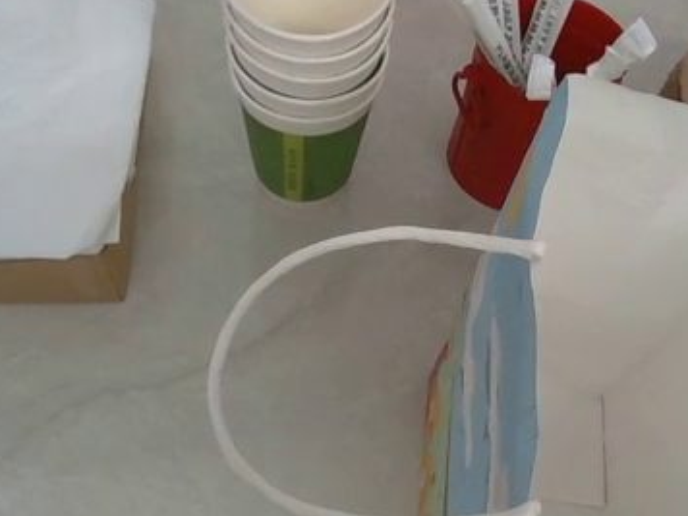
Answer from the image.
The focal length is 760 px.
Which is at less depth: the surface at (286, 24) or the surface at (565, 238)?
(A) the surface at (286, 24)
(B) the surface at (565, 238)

B

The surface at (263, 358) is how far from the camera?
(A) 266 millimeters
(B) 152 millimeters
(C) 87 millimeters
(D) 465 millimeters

D

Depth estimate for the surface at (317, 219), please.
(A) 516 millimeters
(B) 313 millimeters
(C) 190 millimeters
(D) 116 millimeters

A

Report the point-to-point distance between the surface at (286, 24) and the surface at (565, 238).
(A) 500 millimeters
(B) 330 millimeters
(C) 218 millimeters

C

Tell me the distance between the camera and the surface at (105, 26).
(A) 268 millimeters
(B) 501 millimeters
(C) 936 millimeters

B

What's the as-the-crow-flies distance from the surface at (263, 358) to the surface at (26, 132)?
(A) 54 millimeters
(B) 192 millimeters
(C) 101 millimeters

B

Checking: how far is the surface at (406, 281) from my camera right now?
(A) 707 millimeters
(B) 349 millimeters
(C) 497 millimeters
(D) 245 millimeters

C

